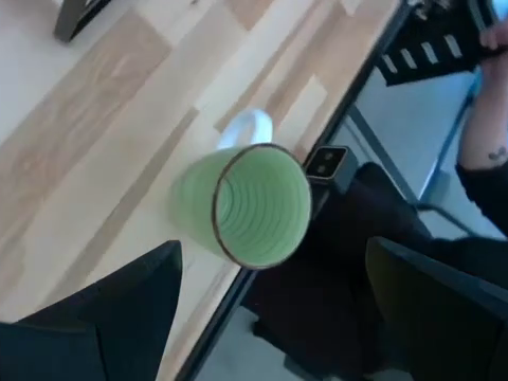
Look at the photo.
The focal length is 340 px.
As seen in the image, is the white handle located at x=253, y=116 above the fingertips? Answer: yes
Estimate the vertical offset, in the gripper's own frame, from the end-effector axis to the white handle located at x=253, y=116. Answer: up 2 centimeters
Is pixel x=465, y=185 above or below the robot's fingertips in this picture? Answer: above
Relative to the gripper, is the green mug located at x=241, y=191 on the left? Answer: yes
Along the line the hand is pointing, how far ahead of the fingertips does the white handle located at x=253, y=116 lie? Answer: around 18 centimeters
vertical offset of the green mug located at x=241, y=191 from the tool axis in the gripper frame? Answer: down 5 centimeters
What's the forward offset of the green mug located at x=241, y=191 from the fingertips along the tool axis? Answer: around 20 centimeters
